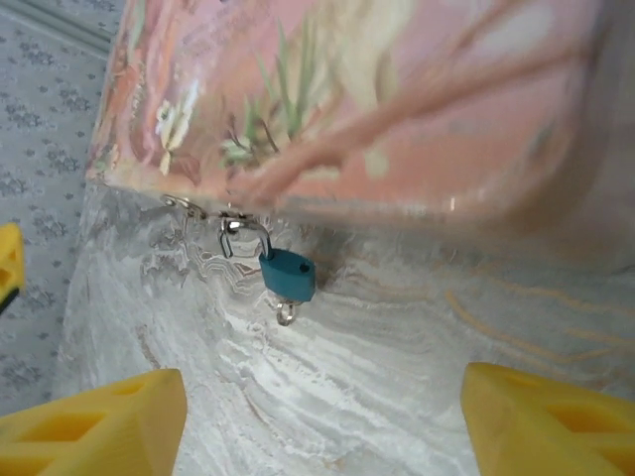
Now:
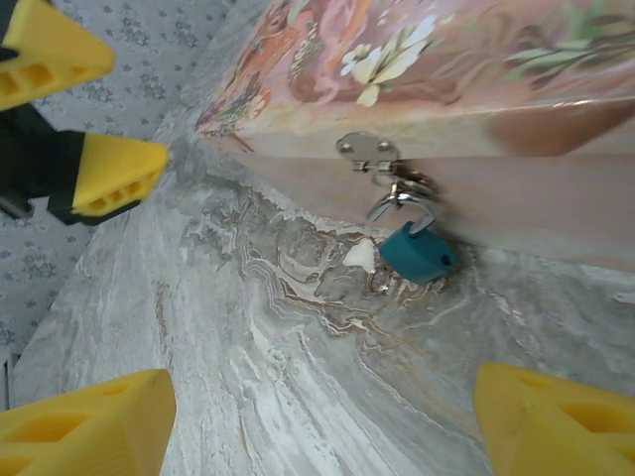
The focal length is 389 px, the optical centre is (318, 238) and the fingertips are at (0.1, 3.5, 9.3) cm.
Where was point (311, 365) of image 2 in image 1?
[284, 319]
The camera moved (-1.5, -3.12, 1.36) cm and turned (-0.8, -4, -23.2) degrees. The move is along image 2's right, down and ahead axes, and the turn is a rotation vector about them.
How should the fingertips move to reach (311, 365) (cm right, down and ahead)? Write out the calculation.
In image 1: (284, 319)
Lens distortion: small
With the camera's turn undone = (284, 319) rotated by (0.8, 4, 23.2) degrees = (283, 299)
Disparity in y = 299 − 365 = -66 px
Pixels from centre = 299 − 238 = 61 px
Depth = (focal length × move down − pixels from centre × move ahead) ÷ disparity = (389 × (-3.12) − 61 × 1.36) ÷ (-66) = (-1213.68 − 82.96) ÷ (-66) = -1296.64 ÷ (-66) = 19.6 cm
Right of the camera = (x − centre x) × depth ÷ focal length = (311 − 318) × 19.6 ÷ 389 = -0.4 cm
Down from the camera = (y − centre y) × depth ÷ focal length = (365 − 238) × 19.6 ÷ 389 = 6.4 cm
From the fingertips = (right, down, depth) − fingertips = (-0.4, 6.4, 19.6) − (0.1, 3.5, 9.3) = (-0.5, 2.9, 10.3) cm
If I closed now, would that point be between the fingertips? no
